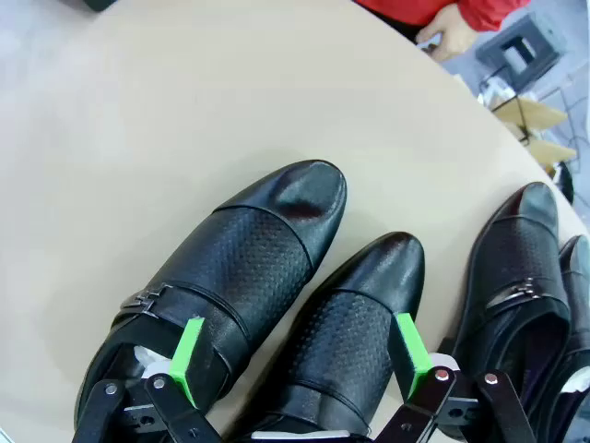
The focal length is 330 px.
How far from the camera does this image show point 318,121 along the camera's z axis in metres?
0.286

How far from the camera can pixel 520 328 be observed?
0.206 m

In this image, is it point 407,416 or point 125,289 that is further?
point 125,289

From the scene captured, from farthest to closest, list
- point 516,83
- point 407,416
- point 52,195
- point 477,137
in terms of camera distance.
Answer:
point 516,83, point 477,137, point 52,195, point 407,416

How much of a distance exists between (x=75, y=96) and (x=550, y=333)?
1.554ft

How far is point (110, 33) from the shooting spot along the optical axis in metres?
0.269

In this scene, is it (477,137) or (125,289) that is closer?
(125,289)

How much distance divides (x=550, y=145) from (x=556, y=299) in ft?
4.053

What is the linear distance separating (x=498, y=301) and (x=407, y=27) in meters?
0.484

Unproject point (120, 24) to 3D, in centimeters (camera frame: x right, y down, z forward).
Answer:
(-18.2, -21.4, 27.2)

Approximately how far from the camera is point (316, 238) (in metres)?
0.229

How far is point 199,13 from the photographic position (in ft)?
0.940

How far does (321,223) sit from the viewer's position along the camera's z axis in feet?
0.762

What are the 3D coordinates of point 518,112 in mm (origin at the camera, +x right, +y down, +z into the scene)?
(915, -474, 1094)

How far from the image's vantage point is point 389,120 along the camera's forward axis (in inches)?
11.73

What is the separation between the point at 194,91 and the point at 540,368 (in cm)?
38.5

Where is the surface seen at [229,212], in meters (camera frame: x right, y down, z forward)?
(-0.043, -0.010, 0.220)

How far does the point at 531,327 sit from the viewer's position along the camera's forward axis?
0.215 meters

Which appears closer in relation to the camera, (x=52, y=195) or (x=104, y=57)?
(x=52, y=195)

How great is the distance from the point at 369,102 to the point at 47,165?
1.004 feet

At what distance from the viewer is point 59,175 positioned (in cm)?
24.3

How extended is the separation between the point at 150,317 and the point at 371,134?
0.780ft

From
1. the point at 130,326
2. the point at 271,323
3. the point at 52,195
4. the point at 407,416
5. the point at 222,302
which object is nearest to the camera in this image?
the point at 407,416
